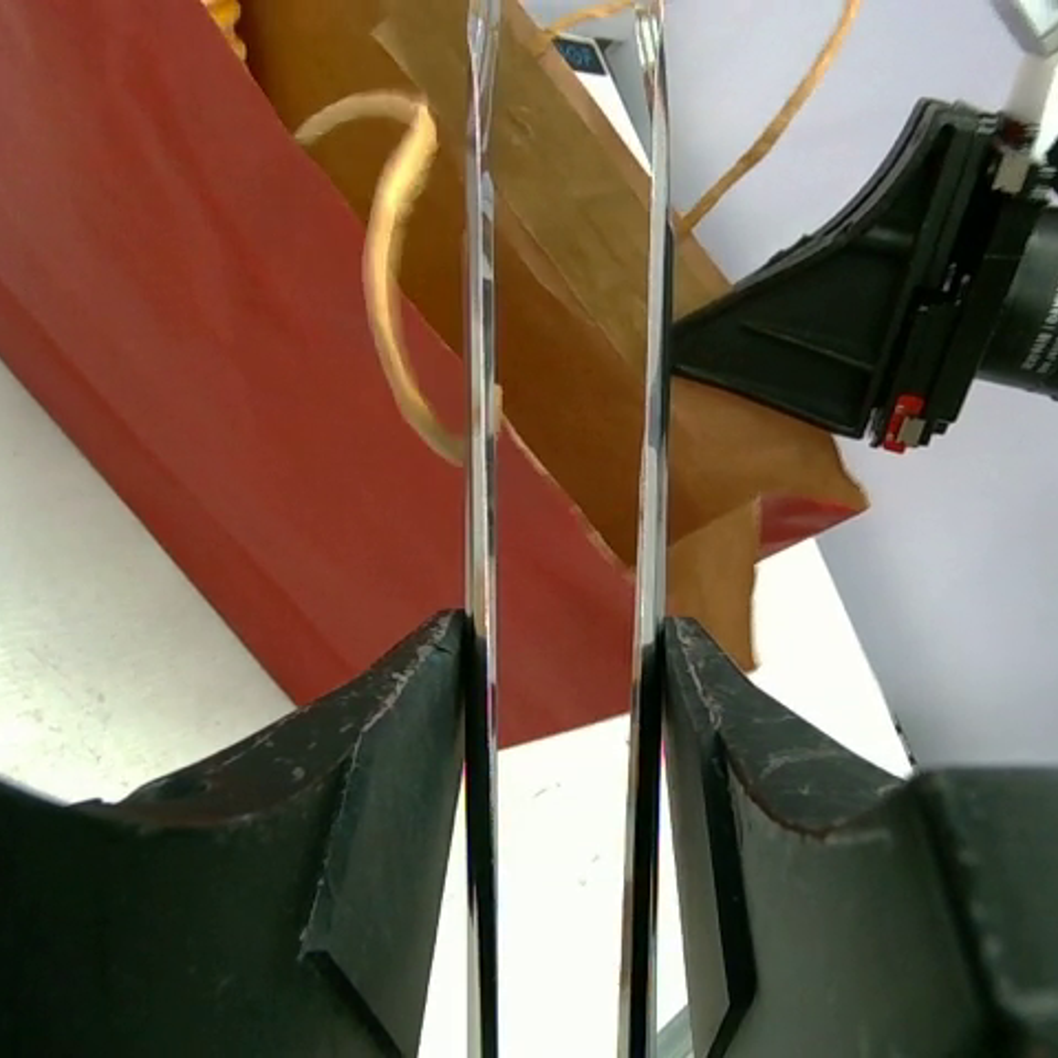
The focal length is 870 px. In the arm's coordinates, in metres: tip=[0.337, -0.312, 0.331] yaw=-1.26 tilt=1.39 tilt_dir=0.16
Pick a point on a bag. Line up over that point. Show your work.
Bag: at (124, 219)
Where the gripper would land: (128, 819)
Error right in the picture ≈ -0.077 m
Error up in the picture ≈ 0.146 m
Picture right, in the arm's axes = (cos(yaw), sin(yaw)) = (cos(-1.26), sin(-1.26)) = (0.306, -0.952)
Picture up, in the arm's axes = (-sin(yaw), cos(yaw)) = (0.952, 0.306)
Move = error right * picture right + error up * picture up = -0.077 * (0.306, -0.952) + 0.146 * (0.952, 0.306) = (0.115, 0.118) m
Target = tip + move = (0.337, -0.312) + (0.115, 0.118) = (0.452, -0.194) m
Length of the move = sqrt(0.115^2 + 0.118^2) = 0.165 m
Lined up before moving (within 0.02 m)? 0.165 >= 0.02, so no
